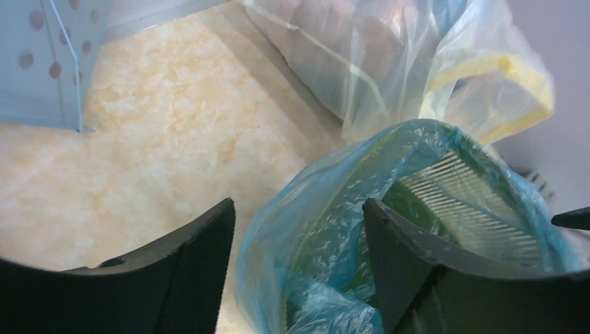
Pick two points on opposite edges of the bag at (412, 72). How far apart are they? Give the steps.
Actual size: about 36.9 cm
Edges: (296, 72), (547, 72)
Apparent size = 547 - 296 = 251 px
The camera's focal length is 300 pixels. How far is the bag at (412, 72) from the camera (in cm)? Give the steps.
Depth = focal length * actual size / apparent size = 300 * 36.9 / 251 = 44.1 cm
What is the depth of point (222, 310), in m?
0.427
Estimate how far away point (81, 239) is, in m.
0.392
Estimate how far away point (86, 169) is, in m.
0.416
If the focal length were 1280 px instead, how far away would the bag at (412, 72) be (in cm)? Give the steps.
Depth = focal length * actual size / apparent size = 1280 * 36.9 / 251 = 188.2 cm
